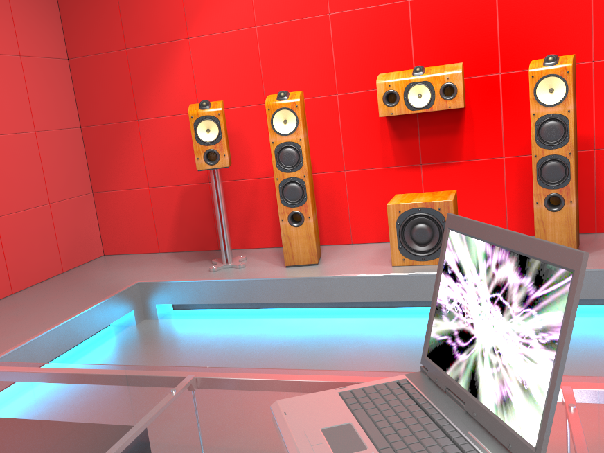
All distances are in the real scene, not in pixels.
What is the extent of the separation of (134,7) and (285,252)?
207cm

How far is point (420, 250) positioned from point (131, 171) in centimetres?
231

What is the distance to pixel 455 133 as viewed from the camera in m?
3.85

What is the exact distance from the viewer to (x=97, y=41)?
4436mm

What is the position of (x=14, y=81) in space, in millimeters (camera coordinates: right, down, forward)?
(-1883, -951, 4005)

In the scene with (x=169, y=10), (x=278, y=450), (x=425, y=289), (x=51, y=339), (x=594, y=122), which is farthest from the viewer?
(x=169, y=10)

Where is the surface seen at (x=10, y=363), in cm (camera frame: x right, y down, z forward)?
(-66, 31, 136)

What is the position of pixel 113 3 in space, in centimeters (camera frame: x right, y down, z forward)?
(-133, -157, 434)

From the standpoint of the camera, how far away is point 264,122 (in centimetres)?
420

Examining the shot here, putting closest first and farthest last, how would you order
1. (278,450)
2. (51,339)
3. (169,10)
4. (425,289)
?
(278,450) → (51,339) → (425,289) → (169,10)

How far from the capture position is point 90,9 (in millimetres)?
4400

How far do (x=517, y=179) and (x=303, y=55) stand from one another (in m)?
1.56

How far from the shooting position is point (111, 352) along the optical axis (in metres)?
3.34

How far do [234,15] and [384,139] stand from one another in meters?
1.29

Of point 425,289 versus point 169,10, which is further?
point 169,10

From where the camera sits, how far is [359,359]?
9.49 ft

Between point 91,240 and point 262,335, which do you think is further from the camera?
point 91,240

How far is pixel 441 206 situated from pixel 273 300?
109cm

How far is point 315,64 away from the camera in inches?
158

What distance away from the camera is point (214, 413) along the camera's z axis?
102cm

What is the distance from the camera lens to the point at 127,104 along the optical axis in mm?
4471

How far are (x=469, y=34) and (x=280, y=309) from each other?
6.58ft

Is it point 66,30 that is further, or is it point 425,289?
point 66,30
